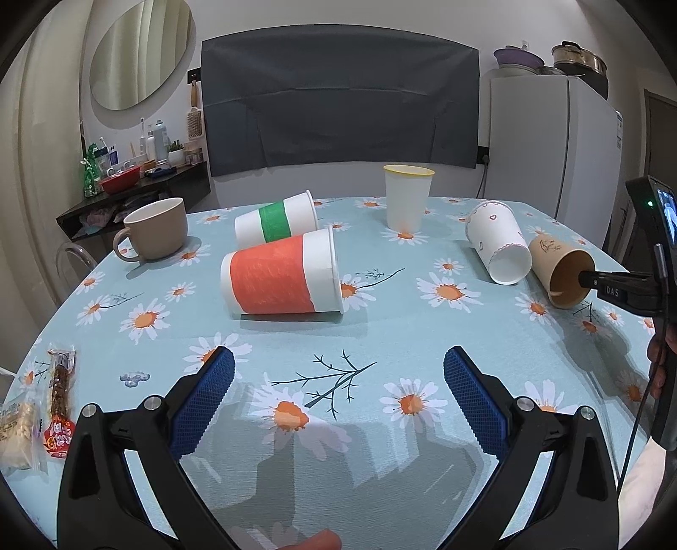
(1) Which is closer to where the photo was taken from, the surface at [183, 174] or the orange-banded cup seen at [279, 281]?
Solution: orange-banded cup seen at [279, 281]
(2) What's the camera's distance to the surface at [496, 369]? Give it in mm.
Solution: 157
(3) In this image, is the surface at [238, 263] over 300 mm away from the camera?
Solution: No.
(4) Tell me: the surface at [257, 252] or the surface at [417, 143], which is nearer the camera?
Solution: surface at [257, 252]
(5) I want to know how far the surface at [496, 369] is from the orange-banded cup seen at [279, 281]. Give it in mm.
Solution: 171
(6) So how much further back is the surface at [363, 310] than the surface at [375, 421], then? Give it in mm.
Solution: 87
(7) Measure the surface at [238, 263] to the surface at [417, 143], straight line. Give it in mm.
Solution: 1012
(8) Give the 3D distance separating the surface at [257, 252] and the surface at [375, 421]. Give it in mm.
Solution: 142
